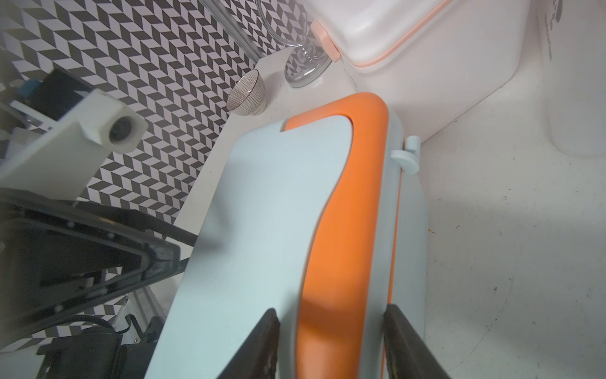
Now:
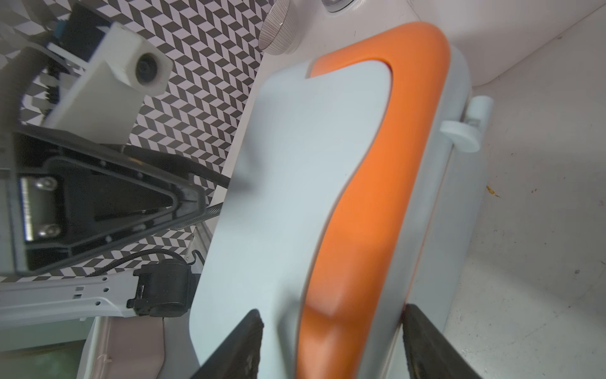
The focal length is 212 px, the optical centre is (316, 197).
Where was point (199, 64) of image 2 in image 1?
[164, 117]
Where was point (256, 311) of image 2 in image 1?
moved
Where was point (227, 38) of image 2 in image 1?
[196, 97]
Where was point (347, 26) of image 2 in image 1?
[307, 99]
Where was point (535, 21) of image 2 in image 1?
[437, 110]
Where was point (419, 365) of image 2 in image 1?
on the gripper
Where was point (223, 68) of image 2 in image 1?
[190, 122]
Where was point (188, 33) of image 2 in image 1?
[157, 90]
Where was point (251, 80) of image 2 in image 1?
[217, 134]
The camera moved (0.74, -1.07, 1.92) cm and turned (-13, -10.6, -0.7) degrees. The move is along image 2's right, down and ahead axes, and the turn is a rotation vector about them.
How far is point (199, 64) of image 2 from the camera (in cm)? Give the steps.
In image 1: (164, 117)
Lens distortion: small, but non-square pixels can throw off triangulation
Estimated depth ≈ 54.1 cm
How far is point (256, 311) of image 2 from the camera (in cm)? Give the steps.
In image 1: it moved, so can't triangulate
Estimated depth ≈ 9.3 cm
